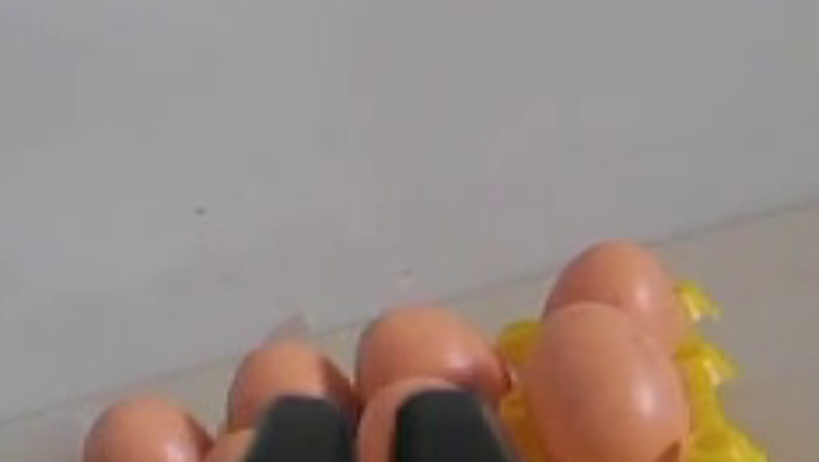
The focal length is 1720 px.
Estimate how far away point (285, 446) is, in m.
0.105
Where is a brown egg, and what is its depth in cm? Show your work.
Location: (603, 386)
Endpoints: (541, 435), (672, 369)
Size in pixels = sqrt((672 - 541)^2 + (435 - 369)^2) = 147 px
Real size ≈ 3.8 cm
Distance from the camera = focal length * real size / size in pixels = 1720 * 3.8 / 147 = 44.5 cm
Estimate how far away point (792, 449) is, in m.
0.516
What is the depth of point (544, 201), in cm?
65.6
